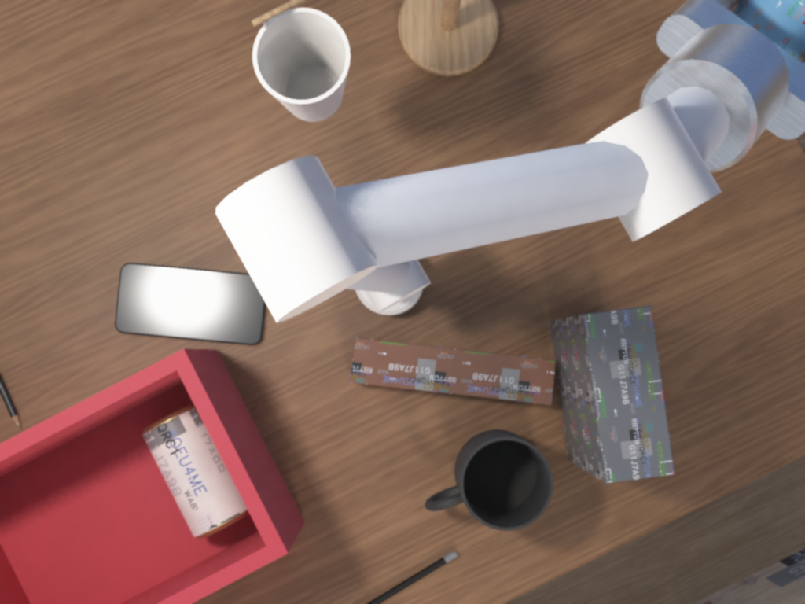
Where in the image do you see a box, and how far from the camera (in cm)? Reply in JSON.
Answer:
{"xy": [612, 394], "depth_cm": 89.3}

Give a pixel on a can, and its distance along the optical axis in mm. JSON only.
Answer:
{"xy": [195, 472], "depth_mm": 1019}

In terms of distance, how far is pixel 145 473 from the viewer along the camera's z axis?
108.4 cm

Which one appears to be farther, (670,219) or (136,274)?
(136,274)

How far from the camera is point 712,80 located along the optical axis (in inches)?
23.68

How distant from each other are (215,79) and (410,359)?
14.18 inches

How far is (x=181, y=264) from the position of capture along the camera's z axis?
1.098 m

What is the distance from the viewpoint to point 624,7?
43.85 inches

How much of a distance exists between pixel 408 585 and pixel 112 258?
0.456m

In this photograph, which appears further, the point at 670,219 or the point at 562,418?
the point at 562,418

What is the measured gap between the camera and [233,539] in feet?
3.547

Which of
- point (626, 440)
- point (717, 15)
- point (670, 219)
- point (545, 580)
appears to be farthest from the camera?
point (545, 580)

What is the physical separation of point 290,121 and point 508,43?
0.244 m

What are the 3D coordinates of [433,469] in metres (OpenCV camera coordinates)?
(0.032, 0.173, 1.089)

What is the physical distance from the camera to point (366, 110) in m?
1.107

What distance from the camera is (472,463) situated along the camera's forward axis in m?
1.085

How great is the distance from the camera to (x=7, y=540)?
3.543 ft

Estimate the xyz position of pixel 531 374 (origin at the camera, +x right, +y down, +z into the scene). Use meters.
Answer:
(0.128, 0.073, 1.053)

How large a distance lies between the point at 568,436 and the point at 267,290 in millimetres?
645
